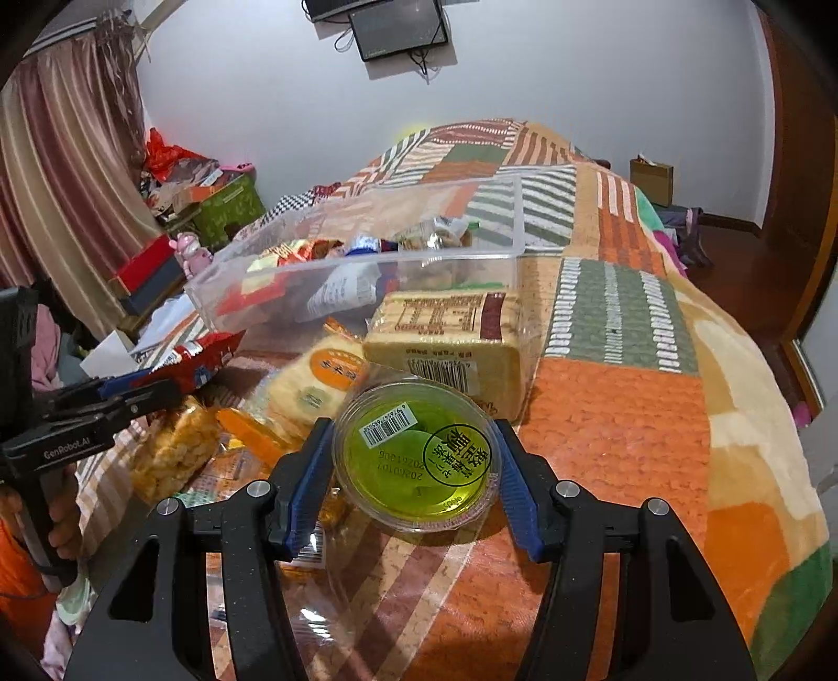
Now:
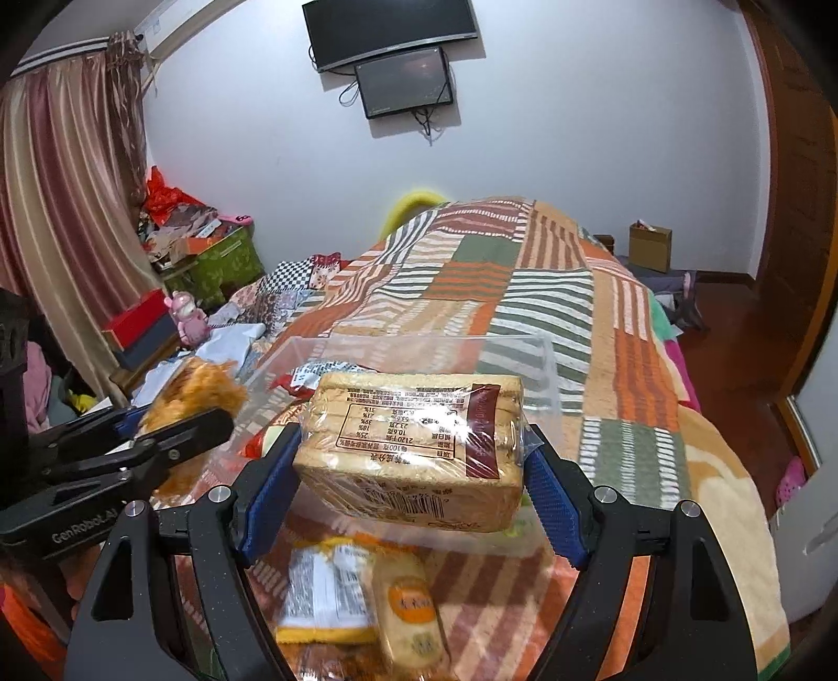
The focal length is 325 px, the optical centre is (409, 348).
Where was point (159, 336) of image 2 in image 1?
[165, 279]
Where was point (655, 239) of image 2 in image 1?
[656, 174]
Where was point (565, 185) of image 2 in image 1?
[564, 120]
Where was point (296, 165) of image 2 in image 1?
[294, 111]
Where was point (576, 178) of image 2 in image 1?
[575, 114]
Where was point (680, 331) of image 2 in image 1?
[684, 267]
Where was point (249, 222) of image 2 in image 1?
[250, 169]
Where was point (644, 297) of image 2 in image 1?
[631, 191]
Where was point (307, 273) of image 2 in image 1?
[308, 203]
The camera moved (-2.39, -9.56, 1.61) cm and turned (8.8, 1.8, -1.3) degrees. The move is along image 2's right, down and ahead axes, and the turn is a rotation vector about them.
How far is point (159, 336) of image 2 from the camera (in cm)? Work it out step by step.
Match in image 1: (165, 279)
Lens distortion: too large to triangulate
Depth ~ 93.8 cm
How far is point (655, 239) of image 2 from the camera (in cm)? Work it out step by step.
Match in image 1: (656, 174)
Lens distortion: too large to triangulate
Depth ~ 100.9 cm
